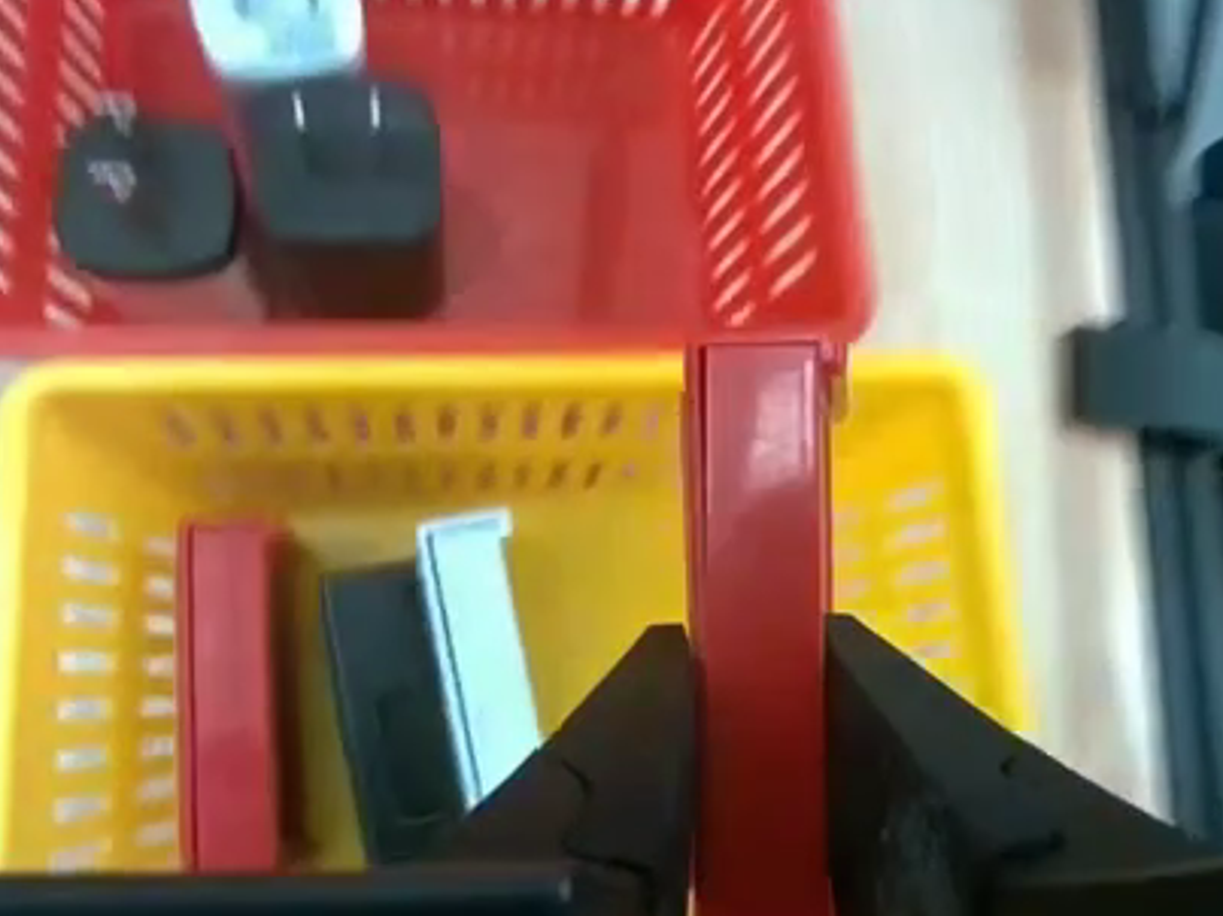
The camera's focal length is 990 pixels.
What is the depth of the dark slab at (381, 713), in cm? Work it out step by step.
Actual span ≈ 1.7 cm
Endpoints: (341, 722), (445, 701)
Span in the image = sqrt((445 - 341)^2 + (722 - 701)^2) = 106 px
Depth = focal length * actual span / span in the image = 990 * 1.7 / 106 = 15.9 cm
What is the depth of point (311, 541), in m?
0.193
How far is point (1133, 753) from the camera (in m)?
0.222
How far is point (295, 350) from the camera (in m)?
0.147
